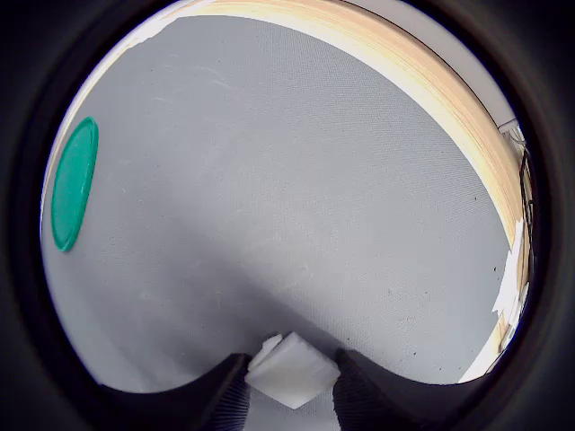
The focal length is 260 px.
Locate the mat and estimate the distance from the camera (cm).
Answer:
[269,180], 8.2 cm

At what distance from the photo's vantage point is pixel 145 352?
0.239 ft

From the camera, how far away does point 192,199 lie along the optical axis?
0.08m

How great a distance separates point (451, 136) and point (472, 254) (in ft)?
0.19

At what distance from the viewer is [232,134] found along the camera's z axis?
0.272 ft

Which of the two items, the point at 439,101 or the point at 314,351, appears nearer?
the point at 314,351

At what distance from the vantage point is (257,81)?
85 millimetres

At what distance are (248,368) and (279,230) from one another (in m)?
0.05

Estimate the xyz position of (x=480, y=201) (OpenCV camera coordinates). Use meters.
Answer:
(0.098, -0.011, 0.088)

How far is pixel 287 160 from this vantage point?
0.272 feet

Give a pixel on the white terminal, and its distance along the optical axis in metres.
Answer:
(290, 369), 0.062 metres

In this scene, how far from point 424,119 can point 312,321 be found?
3.84 inches

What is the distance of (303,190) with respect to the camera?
0.271 feet

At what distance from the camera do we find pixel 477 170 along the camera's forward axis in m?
0.09

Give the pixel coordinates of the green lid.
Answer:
(73, 184)

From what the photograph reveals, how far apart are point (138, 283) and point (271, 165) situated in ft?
0.22

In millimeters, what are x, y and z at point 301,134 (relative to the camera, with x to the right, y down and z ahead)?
(4, -31, 84)

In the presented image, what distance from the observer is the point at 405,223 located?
0.08 meters
